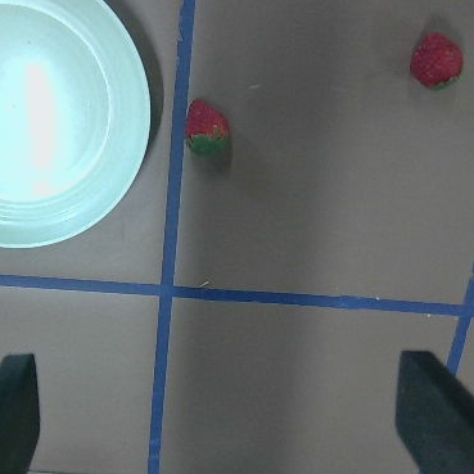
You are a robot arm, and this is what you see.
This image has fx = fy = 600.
In a horizontally flipped print of this photo, which half, left or right, should you tell a friend to check for the strawberry at (436, 67)? left
To move the plate at (4, 89) off the picture by the shortest route, should it be slid right or left? left
To put the plate at (4, 89) dead centre, is aiming the camera a bit more to the left the correct fix? yes
